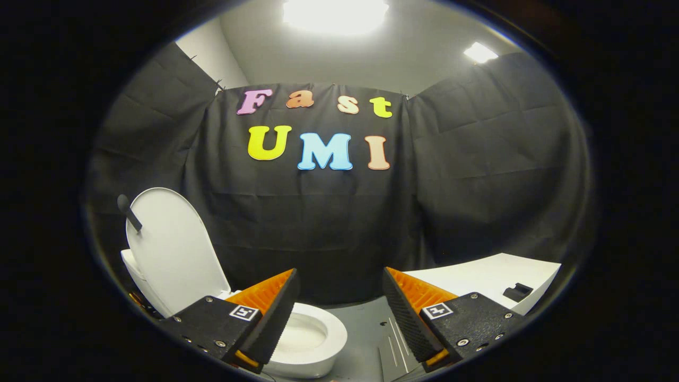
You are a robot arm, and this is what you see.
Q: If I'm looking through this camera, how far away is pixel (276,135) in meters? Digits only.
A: 1.078
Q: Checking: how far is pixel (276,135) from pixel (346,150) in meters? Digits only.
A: 0.511
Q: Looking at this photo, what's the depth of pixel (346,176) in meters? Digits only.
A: 1.107
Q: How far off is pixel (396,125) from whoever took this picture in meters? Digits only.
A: 1.246
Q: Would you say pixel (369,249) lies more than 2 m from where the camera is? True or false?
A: false
